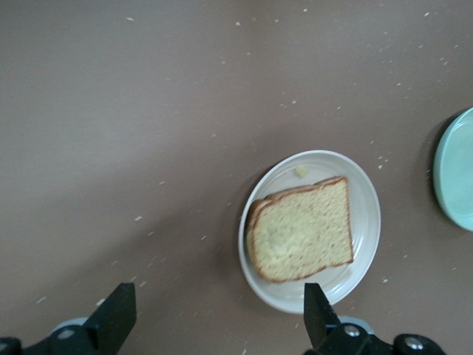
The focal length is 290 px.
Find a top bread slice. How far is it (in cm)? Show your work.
Pixel: (298, 227)
Edges: (290, 188), (312, 273)
Apparent size = sqrt((312 - 290)^2 + (273 - 188)^2) = 88 px
Real size: about 11.1 cm
Depth = focal length * real size / apparent size = 290 * 11.1 / 88 = 36.6 cm
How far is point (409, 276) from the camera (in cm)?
44.1
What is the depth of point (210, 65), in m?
0.314
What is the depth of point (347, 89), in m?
0.376
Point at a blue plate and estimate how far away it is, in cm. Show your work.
Pixel: (454, 154)
Edges: (453, 122), (453, 220)
Apparent size = 220 - 122 = 98 px
Real size: about 14.7 cm
Depth = focal length * real size / apparent size = 290 * 14.7 / 98 = 43.5 cm
